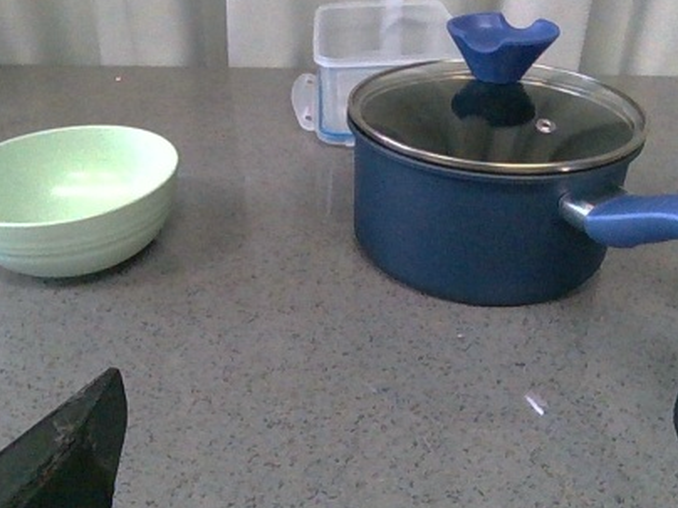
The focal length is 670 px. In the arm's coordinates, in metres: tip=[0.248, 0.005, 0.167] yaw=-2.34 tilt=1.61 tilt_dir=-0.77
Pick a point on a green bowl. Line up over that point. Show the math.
Green bowl: at (54, 203)
Where the gripper would land: below the image
Gap right in the image ≈ -0.200 m
Gap up in the image ≈ 0.329 m
Image right, in the arm's axes = (cos(yaw), sin(yaw)) = (cos(-2.34), sin(-2.34)) = (-0.696, -0.718)
Image up, in the arm's axes = (-sin(yaw), cos(yaw)) = (0.718, -0.696)
Move = gap right × image right + gap up × image up = -0.200 × (-0.696, -0.718) + 0.329 × (0.718, -0.696) = (0.375, -0.085) m
Target = tip + move = (0.248, 0.005) + (0.375, -0.085) = (0.623, -0.080) m
Distance to move = √(0.375² + (-0.085)²) = 0.385 m
Already lined up (within 0.02 m)? 0.385 ≥ 0.02, so no
